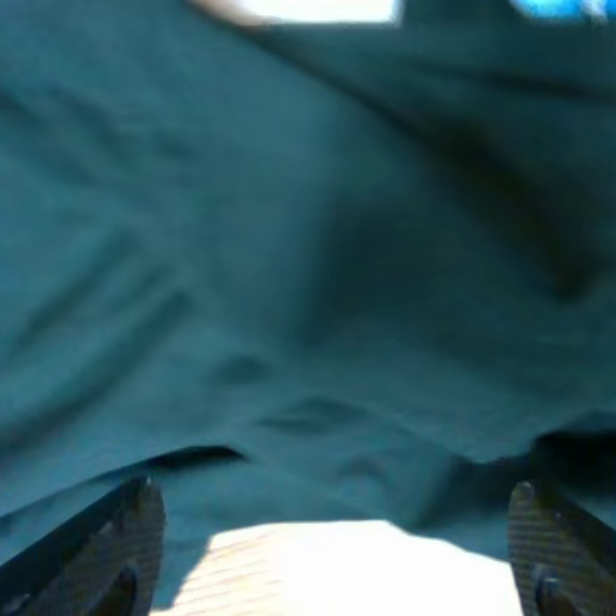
[request] I need the approach-axis distance from the fingertips to the black cloth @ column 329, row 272. In inches, please. Leave out the unit.
[reply] 5.0
[request] How far is the black cloth laterally from where the fingertips are (inches)?
[reply] 0.1 left
